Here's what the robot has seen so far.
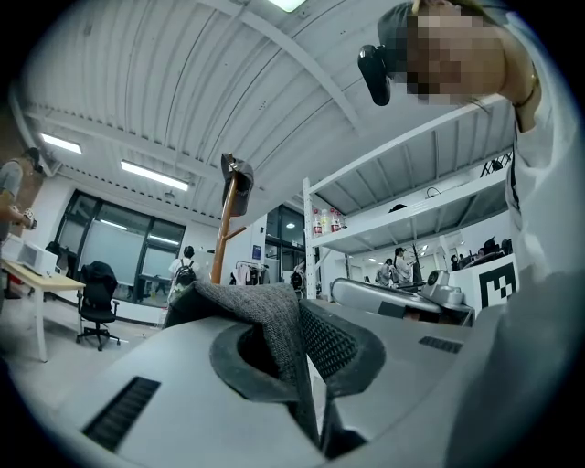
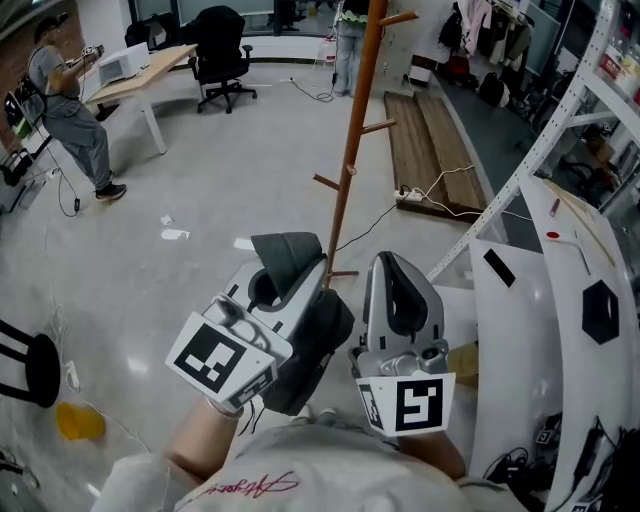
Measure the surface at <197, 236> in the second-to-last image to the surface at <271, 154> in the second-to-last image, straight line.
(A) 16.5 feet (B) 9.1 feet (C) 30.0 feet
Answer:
B
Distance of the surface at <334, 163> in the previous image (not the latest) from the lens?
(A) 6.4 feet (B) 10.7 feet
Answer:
A
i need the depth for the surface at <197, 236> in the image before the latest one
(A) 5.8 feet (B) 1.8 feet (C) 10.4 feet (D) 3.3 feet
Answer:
C
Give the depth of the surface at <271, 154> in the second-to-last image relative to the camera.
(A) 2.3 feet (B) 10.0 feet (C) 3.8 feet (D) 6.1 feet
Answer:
D
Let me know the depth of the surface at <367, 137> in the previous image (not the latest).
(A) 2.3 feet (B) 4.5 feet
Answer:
B
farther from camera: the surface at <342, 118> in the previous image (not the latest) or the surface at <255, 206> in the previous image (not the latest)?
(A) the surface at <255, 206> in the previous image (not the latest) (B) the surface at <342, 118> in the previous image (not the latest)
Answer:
A
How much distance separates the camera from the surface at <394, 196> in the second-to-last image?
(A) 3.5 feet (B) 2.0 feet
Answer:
A
